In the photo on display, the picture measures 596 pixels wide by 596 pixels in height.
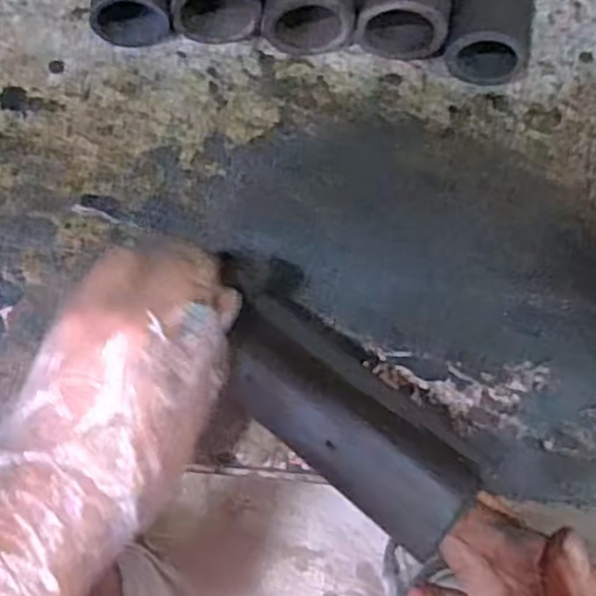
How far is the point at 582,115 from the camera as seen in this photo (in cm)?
50.8

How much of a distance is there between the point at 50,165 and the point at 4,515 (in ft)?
0.80

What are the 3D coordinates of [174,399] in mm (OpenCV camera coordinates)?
(-53, 43, 311)

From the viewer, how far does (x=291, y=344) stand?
0.37 metres

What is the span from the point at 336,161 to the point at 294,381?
0.18 m

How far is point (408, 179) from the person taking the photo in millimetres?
482

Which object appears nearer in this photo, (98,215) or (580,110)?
(98,215)

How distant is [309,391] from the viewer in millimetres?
358

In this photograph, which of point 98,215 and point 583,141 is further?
point 583,141

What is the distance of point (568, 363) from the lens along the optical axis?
1.507ft

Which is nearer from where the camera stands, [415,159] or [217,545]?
[415,159]

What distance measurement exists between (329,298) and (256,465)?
10.8 centimetres

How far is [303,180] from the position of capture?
47.4 centimetres

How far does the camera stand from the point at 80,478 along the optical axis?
291 mm

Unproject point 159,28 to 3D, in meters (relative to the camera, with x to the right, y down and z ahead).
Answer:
(-0.091, -0.177, 0.477)

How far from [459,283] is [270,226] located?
121 mm

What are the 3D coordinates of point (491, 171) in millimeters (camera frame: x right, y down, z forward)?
(122, -81, 488)

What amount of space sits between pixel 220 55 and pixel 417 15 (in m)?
0.13

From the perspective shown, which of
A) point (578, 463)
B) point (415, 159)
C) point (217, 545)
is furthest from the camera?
point (217, 545)

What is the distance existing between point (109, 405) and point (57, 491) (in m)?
0.04

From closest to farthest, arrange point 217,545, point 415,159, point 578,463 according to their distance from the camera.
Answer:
point 578,463 → point 415,159 → point 217,545

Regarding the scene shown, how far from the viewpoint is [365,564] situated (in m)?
0.92

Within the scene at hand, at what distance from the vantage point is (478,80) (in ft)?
1.60
